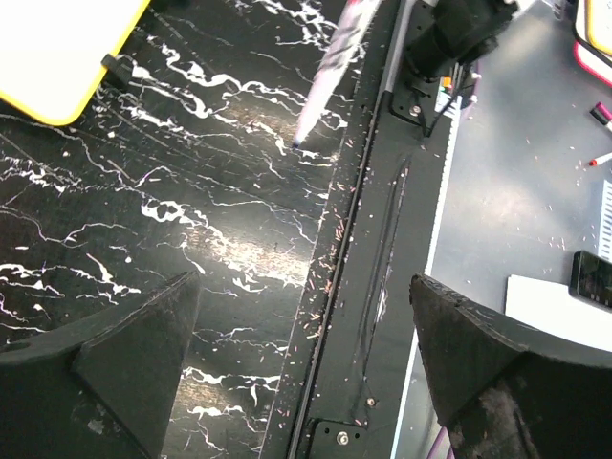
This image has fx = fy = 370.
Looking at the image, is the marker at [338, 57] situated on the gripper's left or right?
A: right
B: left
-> A
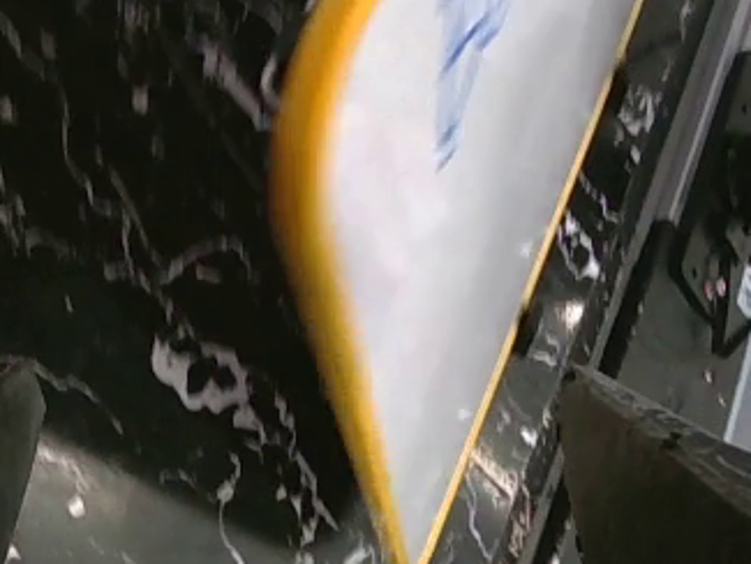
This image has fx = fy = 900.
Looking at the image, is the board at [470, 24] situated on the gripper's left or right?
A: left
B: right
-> B
